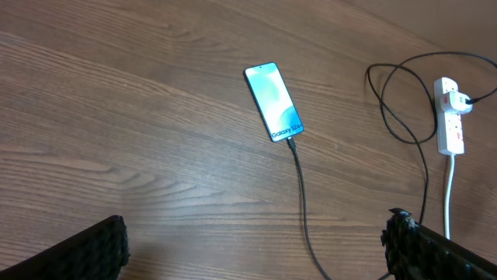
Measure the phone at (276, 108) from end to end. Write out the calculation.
Actual size ≈ 15.3 cm
Opposite edges: (259, 66), (288, 136)
Apparent size = √((288 - 259)² + (136 - 66)²) = 76 px
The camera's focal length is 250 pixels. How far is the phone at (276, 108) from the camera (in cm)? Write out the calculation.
Depth = focal length · actual size / apparent size = 250 · 15.3 / 76 = 50.3 cm
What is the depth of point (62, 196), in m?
0.367
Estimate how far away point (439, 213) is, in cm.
58.4
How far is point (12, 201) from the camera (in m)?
0.348
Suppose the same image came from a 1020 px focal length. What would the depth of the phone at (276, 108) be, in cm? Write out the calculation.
Depth = focal length · actual size / apparent size = 1020 · 15.3 / 76 = 205.3 cm
